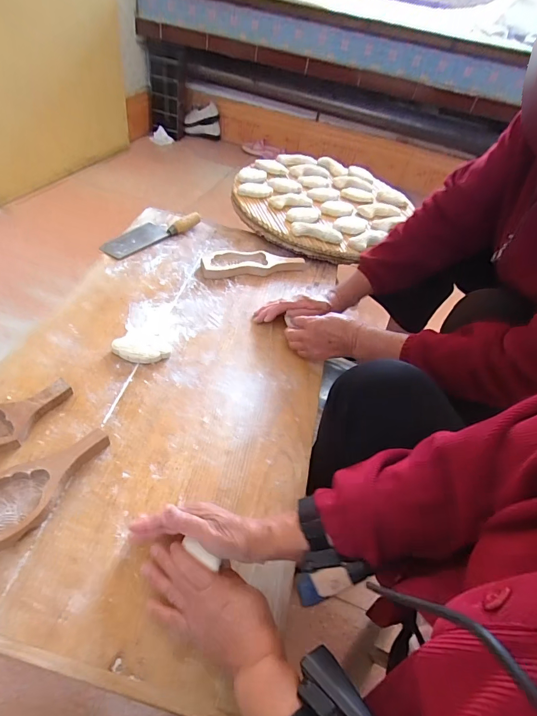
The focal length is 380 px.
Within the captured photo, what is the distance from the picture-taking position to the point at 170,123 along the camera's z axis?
226.8 cm

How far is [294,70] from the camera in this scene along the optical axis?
199.1cm

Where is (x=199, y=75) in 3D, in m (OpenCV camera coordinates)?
(-0.415, -1.595, 2.298)

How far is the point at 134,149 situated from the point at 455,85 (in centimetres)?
154.9

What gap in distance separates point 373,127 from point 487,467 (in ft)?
7.658

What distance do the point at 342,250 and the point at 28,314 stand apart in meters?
0.936

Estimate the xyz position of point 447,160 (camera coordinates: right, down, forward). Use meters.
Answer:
(0.971, -1.069, 2.310)

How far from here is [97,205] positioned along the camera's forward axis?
1.689 metres

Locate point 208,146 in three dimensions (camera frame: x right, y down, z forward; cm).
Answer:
(-39.0, -127.4, 242.7)

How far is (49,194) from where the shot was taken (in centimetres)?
158.6

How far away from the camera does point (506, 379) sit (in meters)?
0.518

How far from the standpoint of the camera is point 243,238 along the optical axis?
1037 millimetres

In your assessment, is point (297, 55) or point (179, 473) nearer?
point (179, 473)

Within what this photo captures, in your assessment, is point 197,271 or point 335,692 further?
point 197,271

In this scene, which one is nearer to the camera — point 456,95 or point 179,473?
point 179,473

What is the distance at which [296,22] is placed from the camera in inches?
70.49

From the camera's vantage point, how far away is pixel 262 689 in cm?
30.0

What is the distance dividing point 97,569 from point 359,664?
492mm

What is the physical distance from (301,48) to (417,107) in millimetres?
638

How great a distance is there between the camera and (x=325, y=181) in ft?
4.088

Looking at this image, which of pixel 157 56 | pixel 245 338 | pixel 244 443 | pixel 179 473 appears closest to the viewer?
pixel 179 473

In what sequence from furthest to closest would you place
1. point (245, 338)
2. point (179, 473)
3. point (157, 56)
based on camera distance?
point (157, 56) > point (245, 338) > point (179, 473)

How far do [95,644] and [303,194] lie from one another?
1120 millimetres
